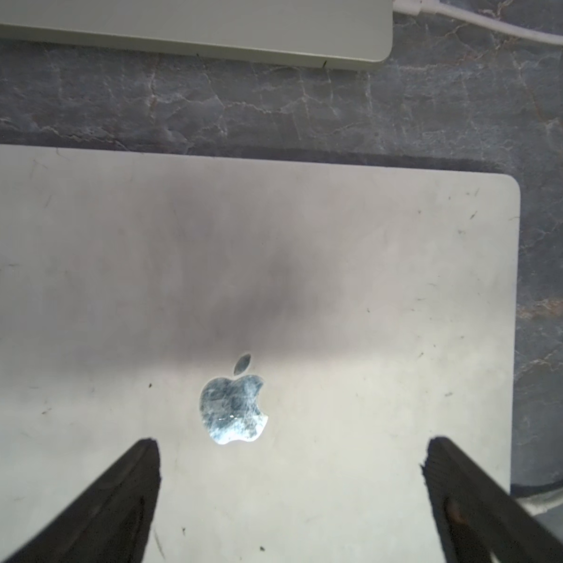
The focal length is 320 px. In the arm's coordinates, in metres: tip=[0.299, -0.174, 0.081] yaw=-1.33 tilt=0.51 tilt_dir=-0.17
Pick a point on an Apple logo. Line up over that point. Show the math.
Apple logo: pixel (234, 407)
Where the gripper would land: (260, 391)
Gap right in the image ≈ -0.012 m
Gap up in the image ≈ -0.006 m
Image right, in the arm's axes = (cos(yaw), sin(yaw)) = (cos(-1.33), sin(-1.33)) = (0.238, -0.971)
Image up, in the arm's axes = (-sin(yaw), cos(yaw)) = (0.971, 0.238)
Move = gap right · image right + gap up · image up = -0.012 · (0.238, -0.971) + (-0.006) · (0.971, 0.238) = (-0.009, 0.010) m
Target = tip + move = (0.299, -0.174) + (-0.009, 0.010) = (0.290, -0.164) m
Distance to move = √((-0.009)² + 0.010²) = 0.013 m
Lined up before moving (within 0.02 m)? 0.013 < 0.02, so yes
